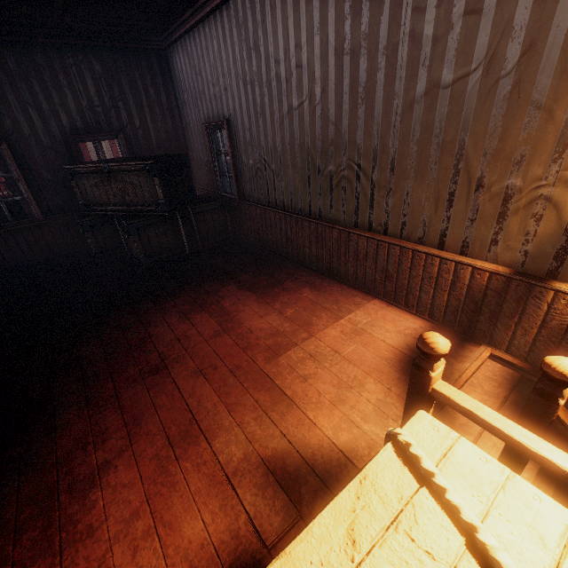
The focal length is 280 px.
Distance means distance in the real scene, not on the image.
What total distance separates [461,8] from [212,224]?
4769mm

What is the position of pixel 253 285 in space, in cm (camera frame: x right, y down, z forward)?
(-48, 2, 441)

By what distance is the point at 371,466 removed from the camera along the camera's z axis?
3.79 feet

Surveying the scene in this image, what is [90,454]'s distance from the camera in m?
2.22

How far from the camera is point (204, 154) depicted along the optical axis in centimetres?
657

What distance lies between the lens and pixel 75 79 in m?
5.55

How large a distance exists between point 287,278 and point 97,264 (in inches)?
156

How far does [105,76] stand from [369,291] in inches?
266

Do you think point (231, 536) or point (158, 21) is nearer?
point (231, 536)

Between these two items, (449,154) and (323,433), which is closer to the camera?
(323,433)

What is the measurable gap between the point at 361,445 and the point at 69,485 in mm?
2137

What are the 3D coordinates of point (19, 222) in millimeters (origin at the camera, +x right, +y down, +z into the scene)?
(-5345, -1245, 5730)

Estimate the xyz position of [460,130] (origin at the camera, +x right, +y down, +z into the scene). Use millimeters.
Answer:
(1507, -1310, 2430)

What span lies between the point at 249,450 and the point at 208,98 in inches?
239

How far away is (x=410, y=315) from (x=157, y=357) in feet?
9.78

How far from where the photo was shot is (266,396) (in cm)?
258

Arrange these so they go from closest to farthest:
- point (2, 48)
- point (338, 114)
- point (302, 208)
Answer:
point (338, 114) < point (302, 208) < point (2, 48)

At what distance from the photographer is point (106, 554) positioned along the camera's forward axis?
1.69m

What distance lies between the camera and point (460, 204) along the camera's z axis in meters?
2.63

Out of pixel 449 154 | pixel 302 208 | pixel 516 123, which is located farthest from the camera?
pixel 302 208

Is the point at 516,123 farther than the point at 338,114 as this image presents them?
No

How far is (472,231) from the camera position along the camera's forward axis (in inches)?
104

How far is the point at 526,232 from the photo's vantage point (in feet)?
7.59
